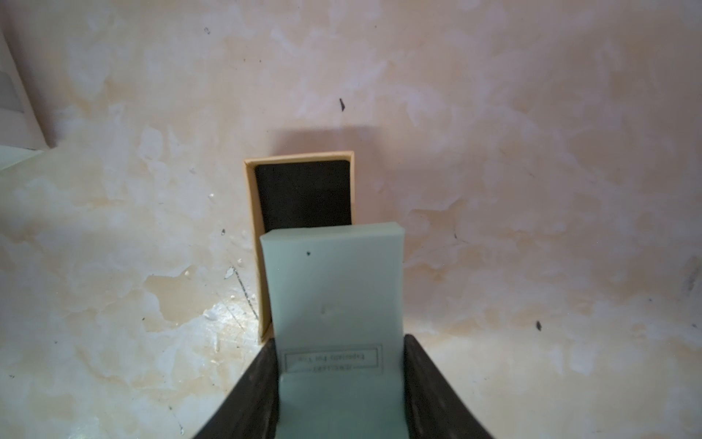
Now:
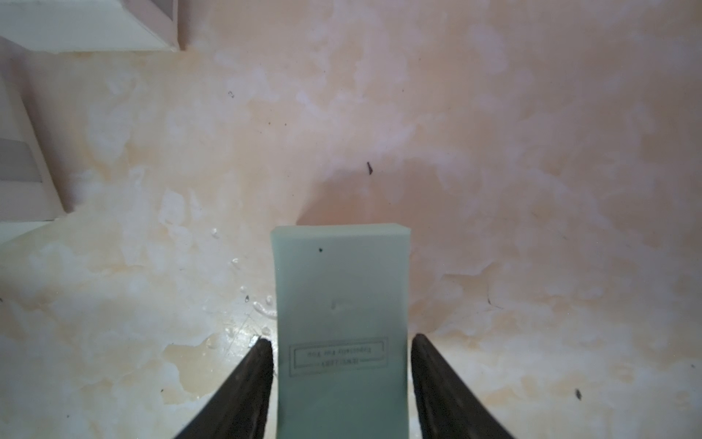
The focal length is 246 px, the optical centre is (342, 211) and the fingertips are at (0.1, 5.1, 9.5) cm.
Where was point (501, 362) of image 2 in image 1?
[466, 295]
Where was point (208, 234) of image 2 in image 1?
[185, 170]
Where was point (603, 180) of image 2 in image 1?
[570, 118]
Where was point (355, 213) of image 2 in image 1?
[328, 147]
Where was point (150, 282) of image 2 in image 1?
[131, 216]
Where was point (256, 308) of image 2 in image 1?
[232, 241]
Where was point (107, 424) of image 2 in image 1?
[93, 350]
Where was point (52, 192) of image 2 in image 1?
[35, 126]
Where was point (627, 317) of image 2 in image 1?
[588, 253]
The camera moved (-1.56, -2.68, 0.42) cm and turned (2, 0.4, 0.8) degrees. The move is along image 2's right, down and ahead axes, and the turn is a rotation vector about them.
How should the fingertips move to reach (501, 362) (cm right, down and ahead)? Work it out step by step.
Same point in image 1: (466, 295)
Lens distortion: small
With the camera's turn undone = (466, 295) rotated by (-2, -0.4, -0.8) degrees = (467, 303)
Disparity in y = 303 − 362 = -59 px
Pixels from centre = 303 − 211 = 92 px
Depth = (focal length × move down − pixels from centre × move ahead) ÷ disparity = (246 × (-2.68) − 92 × 0.42) ÷ (-59) = (-659.28 − 38.64) ÷ (-59) = -697.92 ÷ (-59) = 11.8 cm
Right of the camera ≈ 7.7 cm
Down from the camera ≈ 6.8 cm
From the fingertips = (right, down, depth) − fingertips = (7.7, 6.8, 11.8) − (0.1, 5.1, 9.5) = (7.6, 1.7, 2.3) cm
Between the fingers? no
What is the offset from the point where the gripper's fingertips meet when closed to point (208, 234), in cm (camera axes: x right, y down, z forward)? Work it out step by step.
Same point in image 1: (185, 170)
Lens distortion: small
With the camera's turn undone = (185, 170) rotated by (-2, -0.4, -0.8) degrees = (183, 181)
Disparity in y = 181 − 234 = -53 px
Pixels from centre = 181 − 211 = -30 px
Depth = (focal length × move down − pixels from centre × move ahead) ÷ disparity = (246 × (-2.68) − (-30) × 0.42) ÷ (-53) = (-659.28 − (-12.6)) ÷ (-53) = -646.68 ÷ (-53) = 12.2 cm
Right of the camera = (x − centre x) × depth ÷ focal length = (208 − 342) × 12.2 ÷ 246 = -6.6 cm
Down from the camera = (y − centre y) × depth ÷ focal length = (234 − 211) × 12.2 ÷ 246 = 1.1 cm
From the fingertips = (right, down, depth) − fingertips = (-6.6, 1.1, 12.2) − (0.1, 5.1, 9.5) = (-6.7, -4.0, 2.7) cm
Between the fingers? no
